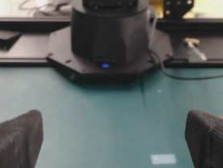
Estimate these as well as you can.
[request] Looking at this photo, what's the depth of pixel 128,4, in m? Answer in a sentence.
[reply] Pixel 128,4 sits about 0.793m away.
[request] Looking at this photo, what's the depth of pixel 105,20, in m? Answer in a sentence.
[reply] Pixel 105,20 sits about 0.768m away.
[request] Looking at this photo, what's the depth of pixel 43,95, in m? Answer in a sentence.
[reply] Pixel 43,95 sits about 0.746m away.
